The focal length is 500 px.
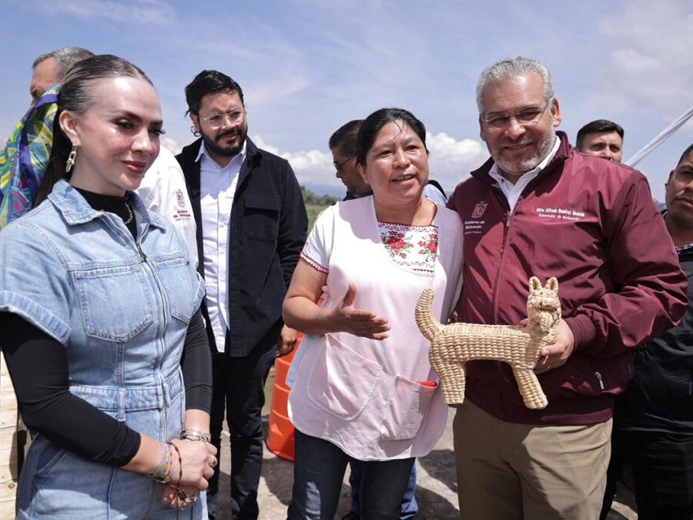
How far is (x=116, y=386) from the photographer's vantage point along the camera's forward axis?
4.53ft

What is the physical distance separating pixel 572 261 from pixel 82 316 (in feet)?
5.37

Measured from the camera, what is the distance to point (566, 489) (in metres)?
1.90

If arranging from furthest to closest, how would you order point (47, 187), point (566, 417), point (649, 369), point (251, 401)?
point (251, 401), point (649, 369), point (566, 417), point (47, 187)

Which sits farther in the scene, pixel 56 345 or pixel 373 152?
pixel 373 152

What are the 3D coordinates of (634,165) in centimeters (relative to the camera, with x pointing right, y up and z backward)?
(361, 119, -636)

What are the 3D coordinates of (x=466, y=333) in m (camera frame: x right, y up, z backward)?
(0.43, -0.26, -1.80)

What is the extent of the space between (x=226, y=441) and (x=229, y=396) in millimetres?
1312

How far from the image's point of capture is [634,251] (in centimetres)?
183

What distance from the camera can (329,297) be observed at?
2178 millimetres

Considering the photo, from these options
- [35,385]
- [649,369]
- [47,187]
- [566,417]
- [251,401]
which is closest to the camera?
[35,385]

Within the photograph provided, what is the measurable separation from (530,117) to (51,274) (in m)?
1.74

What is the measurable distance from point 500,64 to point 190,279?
4.81 ft

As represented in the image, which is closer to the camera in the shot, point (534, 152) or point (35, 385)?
point (35, 385)

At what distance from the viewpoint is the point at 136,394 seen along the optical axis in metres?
1.41

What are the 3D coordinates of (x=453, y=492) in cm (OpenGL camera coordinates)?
(80, -176, -379)

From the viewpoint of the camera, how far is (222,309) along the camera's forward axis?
297 cm

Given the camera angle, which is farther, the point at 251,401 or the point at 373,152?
the point at 251,401

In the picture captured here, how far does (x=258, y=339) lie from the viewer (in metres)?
2.98

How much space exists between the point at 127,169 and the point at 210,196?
5.31 feet

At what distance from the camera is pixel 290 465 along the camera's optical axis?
392 centimetres

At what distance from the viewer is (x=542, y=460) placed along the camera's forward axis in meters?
1.90

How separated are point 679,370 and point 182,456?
2304 mm
